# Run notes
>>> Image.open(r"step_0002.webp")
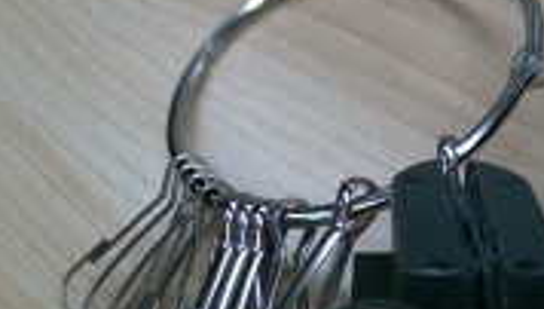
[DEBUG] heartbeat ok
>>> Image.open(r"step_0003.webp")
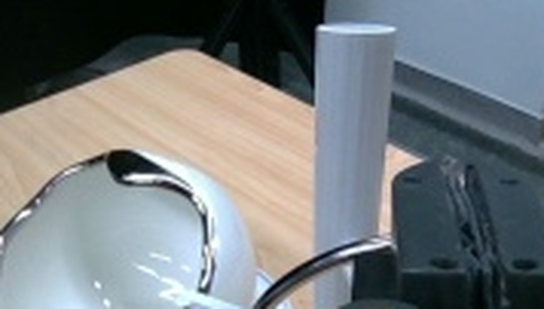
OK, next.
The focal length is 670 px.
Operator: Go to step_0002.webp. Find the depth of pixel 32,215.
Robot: 15.6 centimeters.
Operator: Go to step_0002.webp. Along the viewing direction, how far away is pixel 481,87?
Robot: 15.2 centimeters.
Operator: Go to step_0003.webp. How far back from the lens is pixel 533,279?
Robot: 7.4 centimeters.
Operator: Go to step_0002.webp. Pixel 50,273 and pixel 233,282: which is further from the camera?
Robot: Pixel 50,273.
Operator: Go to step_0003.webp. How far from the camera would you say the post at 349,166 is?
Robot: 18.0 centimeters.
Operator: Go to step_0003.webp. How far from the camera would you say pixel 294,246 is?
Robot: 48.5 centimeters.
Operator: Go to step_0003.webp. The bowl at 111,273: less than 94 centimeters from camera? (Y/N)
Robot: Y.
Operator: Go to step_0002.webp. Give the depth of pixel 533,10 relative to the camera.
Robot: 16.1 centimeters.
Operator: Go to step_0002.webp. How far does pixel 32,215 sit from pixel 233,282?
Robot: 6.3 centimeters.
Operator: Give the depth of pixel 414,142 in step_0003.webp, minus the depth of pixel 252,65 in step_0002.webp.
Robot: 148.5 centimeters.
